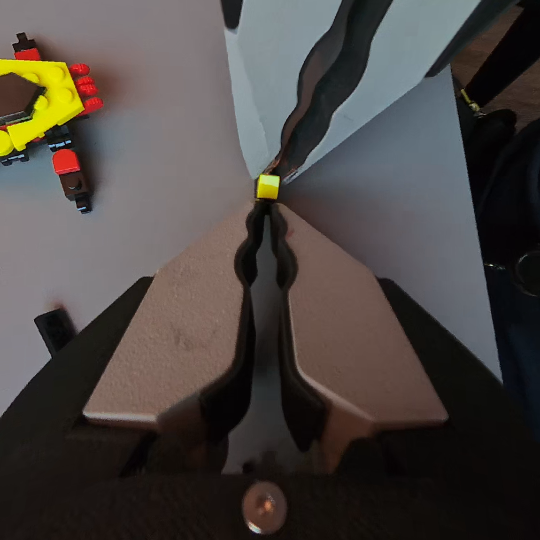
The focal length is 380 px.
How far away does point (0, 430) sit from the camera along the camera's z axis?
6.4 centimetres

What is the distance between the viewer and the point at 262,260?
0.504ft

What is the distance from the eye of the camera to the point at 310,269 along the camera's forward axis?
0.099 metres

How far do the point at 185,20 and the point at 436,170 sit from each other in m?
0.137

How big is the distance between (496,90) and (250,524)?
0.565m

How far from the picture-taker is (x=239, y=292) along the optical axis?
0.301 ft

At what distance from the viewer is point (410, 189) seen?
17.6 cm

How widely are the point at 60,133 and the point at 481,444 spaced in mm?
150

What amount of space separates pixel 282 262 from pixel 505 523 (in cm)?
7.2

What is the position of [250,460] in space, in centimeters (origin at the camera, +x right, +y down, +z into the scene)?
(-0.7, 6.7, 14.0)

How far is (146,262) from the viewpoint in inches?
5.60

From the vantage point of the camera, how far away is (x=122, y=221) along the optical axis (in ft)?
0.467

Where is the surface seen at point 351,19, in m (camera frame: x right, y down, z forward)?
(0.024, -0.074, 0.105)

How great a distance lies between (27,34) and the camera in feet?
0.473

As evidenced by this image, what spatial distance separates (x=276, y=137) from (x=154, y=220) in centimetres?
5.8

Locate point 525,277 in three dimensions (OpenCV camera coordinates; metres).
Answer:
(0.151, 0.003, 0.226)

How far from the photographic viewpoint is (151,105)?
152 mm
